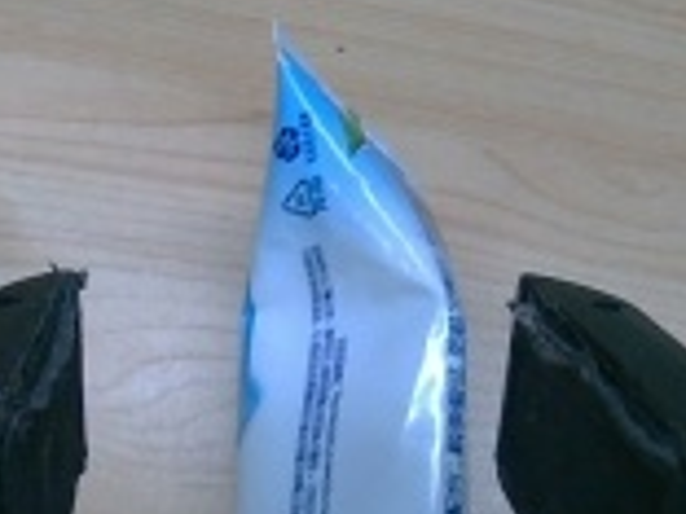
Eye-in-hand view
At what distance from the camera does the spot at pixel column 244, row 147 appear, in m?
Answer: Somewhere near 0.226 metres.
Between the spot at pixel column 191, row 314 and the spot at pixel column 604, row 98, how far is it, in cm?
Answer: ~11.1 centimetres
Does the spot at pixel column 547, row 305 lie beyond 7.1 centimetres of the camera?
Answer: Yep
